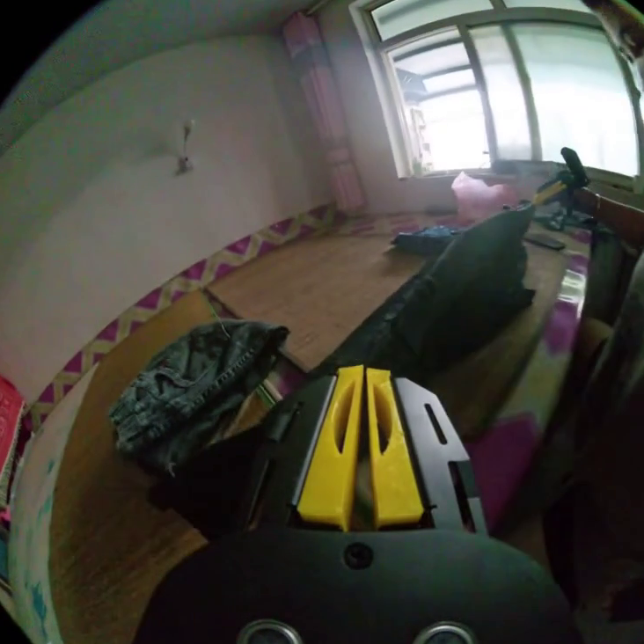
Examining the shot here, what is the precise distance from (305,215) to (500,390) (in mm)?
2604

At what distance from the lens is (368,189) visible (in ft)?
7.654

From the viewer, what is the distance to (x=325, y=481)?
0.063m

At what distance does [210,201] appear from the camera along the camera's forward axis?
2058 mm

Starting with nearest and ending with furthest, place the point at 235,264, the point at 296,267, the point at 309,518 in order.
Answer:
the point at 309,518, the point at 296,267, the point at 235,264

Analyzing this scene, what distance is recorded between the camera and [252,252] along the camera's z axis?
2393mm

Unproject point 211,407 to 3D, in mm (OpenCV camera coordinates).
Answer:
(-232, 164, 470)

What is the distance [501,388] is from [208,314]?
1.348 m

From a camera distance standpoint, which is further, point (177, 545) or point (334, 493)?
point (177, 545)

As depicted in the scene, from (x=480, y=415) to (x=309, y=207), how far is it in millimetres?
2680

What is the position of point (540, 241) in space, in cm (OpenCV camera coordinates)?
(102.7, -45.5, 89.1)

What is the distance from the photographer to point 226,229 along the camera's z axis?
7.262 feet

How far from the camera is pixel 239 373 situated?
527 millimetres

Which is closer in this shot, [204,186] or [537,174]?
[537,174]

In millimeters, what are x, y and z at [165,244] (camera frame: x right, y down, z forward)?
(-1360, -711, 1934)

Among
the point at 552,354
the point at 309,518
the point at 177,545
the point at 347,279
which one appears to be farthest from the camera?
the point at 347,279

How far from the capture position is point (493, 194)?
1196 millimetres

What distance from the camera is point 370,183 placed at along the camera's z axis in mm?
2269

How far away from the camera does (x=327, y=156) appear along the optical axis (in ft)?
7.362

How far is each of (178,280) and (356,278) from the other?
1759 millimetres

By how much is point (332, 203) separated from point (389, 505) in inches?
117.54

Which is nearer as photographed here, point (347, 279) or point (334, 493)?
point (334, 493)

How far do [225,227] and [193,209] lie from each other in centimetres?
34.2
